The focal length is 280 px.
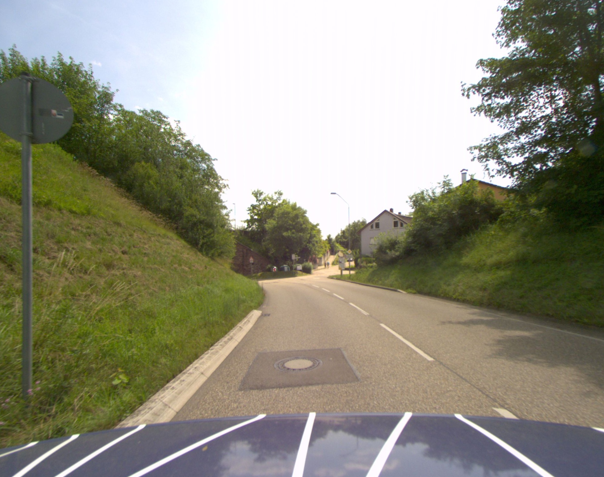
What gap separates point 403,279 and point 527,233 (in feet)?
25.8

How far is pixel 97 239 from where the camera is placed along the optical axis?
8.20 m

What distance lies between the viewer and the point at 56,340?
3095mm

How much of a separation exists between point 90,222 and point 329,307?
28.6 feet

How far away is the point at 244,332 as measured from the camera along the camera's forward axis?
7132mm

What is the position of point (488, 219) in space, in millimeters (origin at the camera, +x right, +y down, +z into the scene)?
(10471, -1029, 15656)

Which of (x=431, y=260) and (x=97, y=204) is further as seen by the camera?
(x=431, y=260)

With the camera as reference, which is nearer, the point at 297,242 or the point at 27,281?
the point at 27,281

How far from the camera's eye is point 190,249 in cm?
1627

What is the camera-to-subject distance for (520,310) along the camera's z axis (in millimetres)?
8118

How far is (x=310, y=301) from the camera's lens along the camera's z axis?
13.9m

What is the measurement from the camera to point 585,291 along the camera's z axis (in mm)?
6893

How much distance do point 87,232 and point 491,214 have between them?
713 inches

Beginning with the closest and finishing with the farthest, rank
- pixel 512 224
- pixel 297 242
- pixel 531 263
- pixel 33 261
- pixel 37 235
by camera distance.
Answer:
pixel 33 261 < pixel 37 235 < pixel 531 263 < pixel 512 224 < pixel 297 242

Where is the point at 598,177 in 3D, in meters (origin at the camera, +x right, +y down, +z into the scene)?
(9.59, -1.95, 9.08)

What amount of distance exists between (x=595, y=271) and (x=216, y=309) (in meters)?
10.4

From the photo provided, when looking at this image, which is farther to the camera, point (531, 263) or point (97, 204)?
point (97, 204)

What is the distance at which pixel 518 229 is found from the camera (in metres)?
12.3

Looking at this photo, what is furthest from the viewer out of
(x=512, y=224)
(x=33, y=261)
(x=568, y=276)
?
(x=512, y=224)

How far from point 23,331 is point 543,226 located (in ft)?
50.8

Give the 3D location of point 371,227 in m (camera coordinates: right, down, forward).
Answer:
(14.30, -2.03, 57.67)

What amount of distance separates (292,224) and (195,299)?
126ft

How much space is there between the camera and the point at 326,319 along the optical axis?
877cm
